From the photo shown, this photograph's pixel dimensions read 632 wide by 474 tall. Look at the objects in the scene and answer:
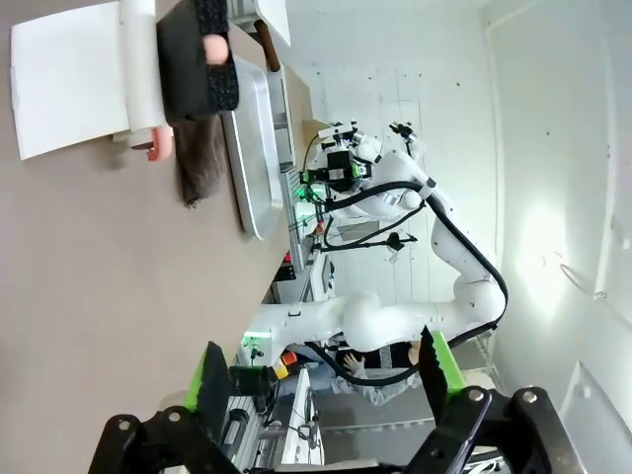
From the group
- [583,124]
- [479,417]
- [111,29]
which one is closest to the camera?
[479,417]

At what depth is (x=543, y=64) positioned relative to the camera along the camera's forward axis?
7.119 ft

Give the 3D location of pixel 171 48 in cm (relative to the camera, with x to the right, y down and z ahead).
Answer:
(-10.0, -13.7, 19.4)

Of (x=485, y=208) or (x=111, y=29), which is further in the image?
(x=485, y=208)

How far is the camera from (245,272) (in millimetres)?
655

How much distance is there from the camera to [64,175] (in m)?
0.224

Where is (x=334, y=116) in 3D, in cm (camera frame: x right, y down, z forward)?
(11.9, -145.2, 351.9)

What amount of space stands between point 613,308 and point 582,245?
1.805ft

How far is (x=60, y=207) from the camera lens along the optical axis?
0.220m

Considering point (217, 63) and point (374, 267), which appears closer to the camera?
point (217, 63)

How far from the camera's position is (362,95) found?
134.72 inches

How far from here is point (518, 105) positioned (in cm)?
278.2

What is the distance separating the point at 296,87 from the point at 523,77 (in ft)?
6.708

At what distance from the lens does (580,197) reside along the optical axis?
2072 millimetres

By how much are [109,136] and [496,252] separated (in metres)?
4.166

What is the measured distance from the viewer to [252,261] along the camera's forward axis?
70.4 cm

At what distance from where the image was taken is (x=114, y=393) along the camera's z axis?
0.261 metres

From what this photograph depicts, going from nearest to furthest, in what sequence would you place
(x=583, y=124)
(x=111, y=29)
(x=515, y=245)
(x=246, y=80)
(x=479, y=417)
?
(x=479, y=417) → (x=111, y=29) → (x=246, y=80) → (x=583, y=124) → (x=515, y=245)

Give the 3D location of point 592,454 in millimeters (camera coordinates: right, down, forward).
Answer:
(2020, 1495, 1814)

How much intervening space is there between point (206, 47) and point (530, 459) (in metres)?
0.240

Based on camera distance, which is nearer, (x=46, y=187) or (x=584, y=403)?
(x=46, y=187)

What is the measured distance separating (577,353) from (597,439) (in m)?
0.722

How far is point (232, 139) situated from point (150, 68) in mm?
412
